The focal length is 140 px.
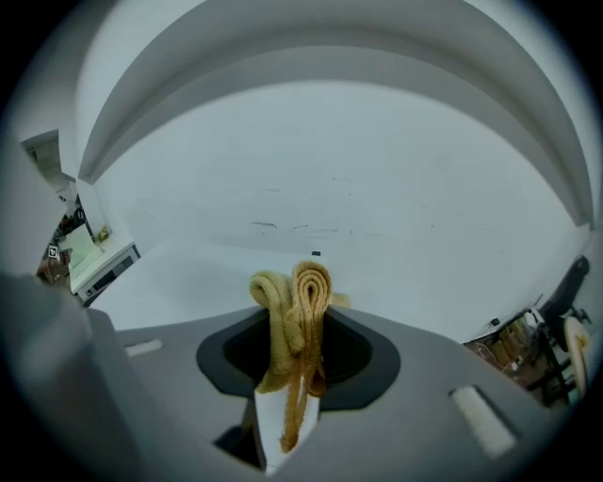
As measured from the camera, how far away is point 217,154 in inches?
12.61

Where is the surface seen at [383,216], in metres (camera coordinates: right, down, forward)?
(0.202, -0.052, 0.314)

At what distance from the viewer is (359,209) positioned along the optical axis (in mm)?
321

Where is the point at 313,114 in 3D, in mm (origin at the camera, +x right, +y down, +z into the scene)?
(27, -260, 243)

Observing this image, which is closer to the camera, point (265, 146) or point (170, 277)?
point (265, 146)

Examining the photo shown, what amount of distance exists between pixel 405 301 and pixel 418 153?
48.1 centimetres

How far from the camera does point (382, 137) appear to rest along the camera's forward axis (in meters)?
0.237

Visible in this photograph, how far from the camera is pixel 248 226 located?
407 mm

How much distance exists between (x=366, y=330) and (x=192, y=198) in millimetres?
551

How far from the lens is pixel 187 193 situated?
396 mm

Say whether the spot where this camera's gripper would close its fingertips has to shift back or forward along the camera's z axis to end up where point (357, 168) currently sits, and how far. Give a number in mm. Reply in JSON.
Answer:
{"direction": "forward", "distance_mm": 173}

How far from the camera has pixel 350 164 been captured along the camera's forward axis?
278 millimetres

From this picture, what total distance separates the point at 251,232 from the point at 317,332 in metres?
0.375

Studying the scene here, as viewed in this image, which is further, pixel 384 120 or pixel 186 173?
pixel 186 173

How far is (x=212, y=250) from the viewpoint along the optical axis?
1.550 feet

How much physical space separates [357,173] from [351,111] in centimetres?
13.4

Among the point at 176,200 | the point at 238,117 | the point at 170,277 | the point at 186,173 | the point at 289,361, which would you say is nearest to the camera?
the point at 289,361

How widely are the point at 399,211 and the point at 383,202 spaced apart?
0.046 m

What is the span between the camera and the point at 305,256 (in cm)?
41.4

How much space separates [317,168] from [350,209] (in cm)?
12.2

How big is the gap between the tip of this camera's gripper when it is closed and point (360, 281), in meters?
0.381

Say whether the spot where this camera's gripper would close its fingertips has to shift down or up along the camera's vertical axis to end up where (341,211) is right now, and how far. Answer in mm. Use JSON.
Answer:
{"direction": "up", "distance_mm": 117}

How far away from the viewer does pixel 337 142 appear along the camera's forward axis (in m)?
0.263

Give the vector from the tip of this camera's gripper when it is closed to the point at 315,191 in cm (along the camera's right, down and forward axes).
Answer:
(4.1, -16.1, 21.7)

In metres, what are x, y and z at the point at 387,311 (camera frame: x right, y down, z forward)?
(0.339, 0.286, 0.466)

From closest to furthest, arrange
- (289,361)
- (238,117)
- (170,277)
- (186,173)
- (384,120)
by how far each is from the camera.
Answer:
(289,361)
(384,120)
(238,117)
(186,173)
(170,277)

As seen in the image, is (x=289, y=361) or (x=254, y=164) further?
(x=254, y=164)
